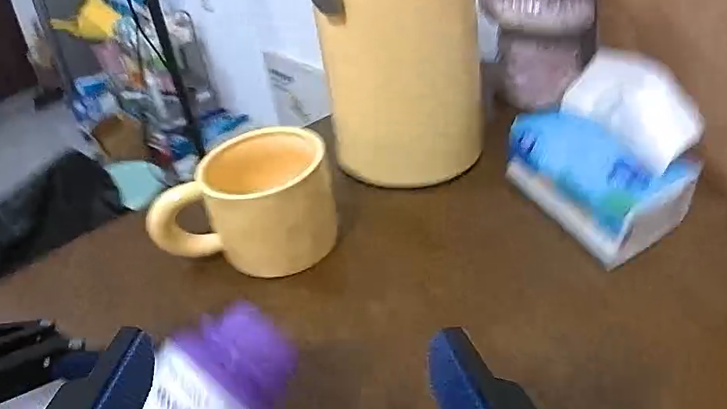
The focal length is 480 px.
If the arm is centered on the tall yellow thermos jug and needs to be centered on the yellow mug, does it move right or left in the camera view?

Left

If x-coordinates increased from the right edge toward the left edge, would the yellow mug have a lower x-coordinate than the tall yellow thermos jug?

No

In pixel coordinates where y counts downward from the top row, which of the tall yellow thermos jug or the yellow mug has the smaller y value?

The tall yellow thermos jug

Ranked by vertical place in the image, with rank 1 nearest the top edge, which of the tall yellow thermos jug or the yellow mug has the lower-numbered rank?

The tall yellow thermos jug

